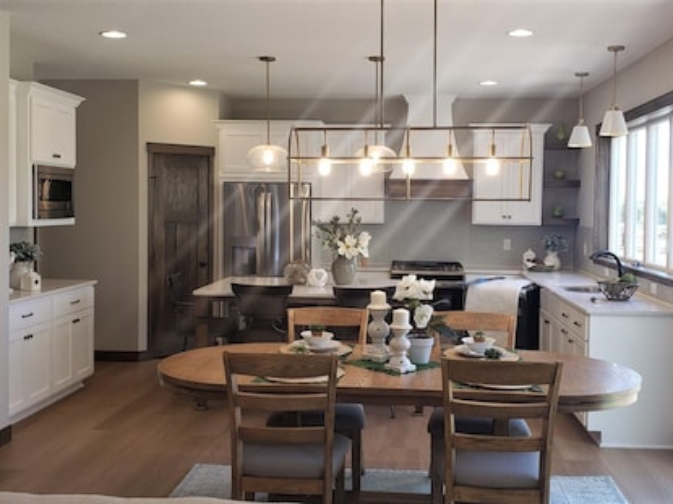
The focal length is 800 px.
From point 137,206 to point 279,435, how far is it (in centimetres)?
472

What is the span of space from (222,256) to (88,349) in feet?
5.86

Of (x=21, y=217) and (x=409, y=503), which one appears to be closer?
(x=409, y=503)

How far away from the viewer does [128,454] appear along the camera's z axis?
15.3 ft

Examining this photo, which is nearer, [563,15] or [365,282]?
[563,15]

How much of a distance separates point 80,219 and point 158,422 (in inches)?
106

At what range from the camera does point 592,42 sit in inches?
212

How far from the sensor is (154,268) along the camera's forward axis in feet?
24.7

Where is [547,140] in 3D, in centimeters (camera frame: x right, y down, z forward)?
(209, -111, 793)

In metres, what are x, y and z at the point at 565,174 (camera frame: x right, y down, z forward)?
(2.22, -0.76, 7.76)

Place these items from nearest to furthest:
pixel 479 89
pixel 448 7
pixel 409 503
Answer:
pixel 409 503 < pixel 448 7 < pixel 479 89

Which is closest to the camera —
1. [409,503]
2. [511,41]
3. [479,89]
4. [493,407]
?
[493,407]

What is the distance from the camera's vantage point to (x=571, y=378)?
328 cm

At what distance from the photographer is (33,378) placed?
5399 mm

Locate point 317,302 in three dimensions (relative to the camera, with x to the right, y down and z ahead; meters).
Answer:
(-0.13, 0.35, 5.54)

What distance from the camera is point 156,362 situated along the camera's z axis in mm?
7420

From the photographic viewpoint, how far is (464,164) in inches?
318

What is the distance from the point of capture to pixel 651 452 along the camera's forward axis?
4711mm

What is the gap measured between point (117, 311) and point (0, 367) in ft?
8.52

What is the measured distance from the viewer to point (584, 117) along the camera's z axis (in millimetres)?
7690

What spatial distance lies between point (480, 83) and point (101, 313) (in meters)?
4.04

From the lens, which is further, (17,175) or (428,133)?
(428,133)

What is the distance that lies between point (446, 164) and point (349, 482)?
5.75ft
